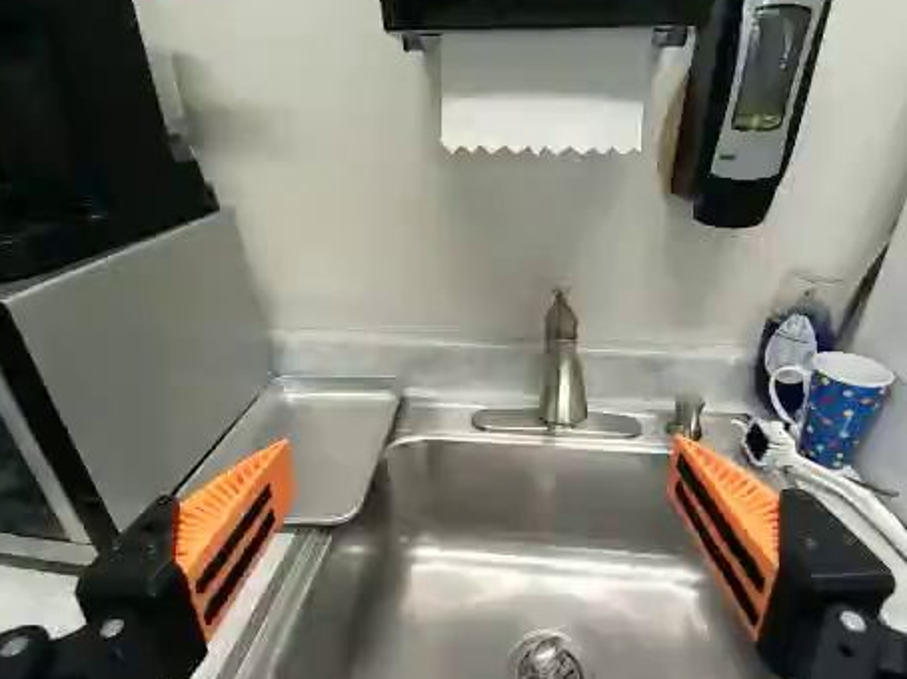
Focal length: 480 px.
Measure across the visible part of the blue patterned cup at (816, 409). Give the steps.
True size ≈ 14.0 cm
Edge pixels: (798, 446), (844, 353)
Apparent size = √((844 − 798)² + (446 − 353)²) = 104 px
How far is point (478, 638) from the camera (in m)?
0.66
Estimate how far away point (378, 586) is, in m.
0.69
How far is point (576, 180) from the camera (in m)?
0.68
